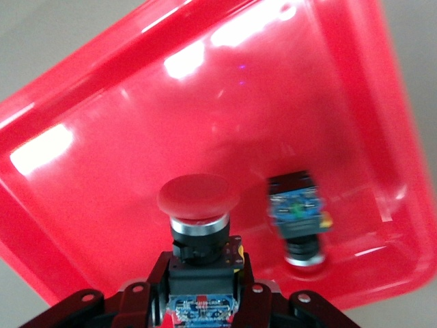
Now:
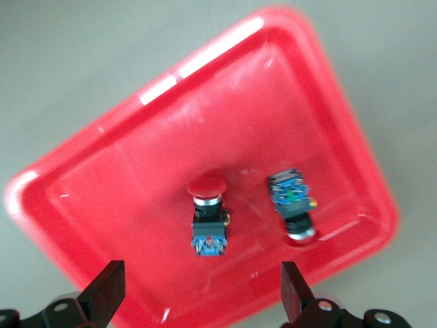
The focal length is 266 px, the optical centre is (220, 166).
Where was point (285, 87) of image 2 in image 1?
[309, 54]
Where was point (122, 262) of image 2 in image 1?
on the gripper
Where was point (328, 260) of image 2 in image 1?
[337, 293]
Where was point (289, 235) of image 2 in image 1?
[290, 260]
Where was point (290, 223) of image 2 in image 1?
[292, 245]
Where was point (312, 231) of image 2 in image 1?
[320, 258]
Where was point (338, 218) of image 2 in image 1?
[358, 239]
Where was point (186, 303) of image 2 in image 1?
hidden
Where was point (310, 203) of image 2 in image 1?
[322, 224]
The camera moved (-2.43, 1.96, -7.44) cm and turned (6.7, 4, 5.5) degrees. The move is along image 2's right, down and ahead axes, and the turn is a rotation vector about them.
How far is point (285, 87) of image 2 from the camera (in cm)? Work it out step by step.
In image 1: (309, 54)
Lens distortion: small
With the camera's turn undone = (309, 54) rotated by (-6.7, -4, -5.5) degrees = (277, 84)
Disparity in x = 277 - 285 = -8 px, too small to triangulate
Depth by eye ≈ 26.0 cm
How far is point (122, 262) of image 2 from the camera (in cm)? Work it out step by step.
In image 1: it moves with the camera, so can't triangulate
Depth by eye ≈ 14.7 cm
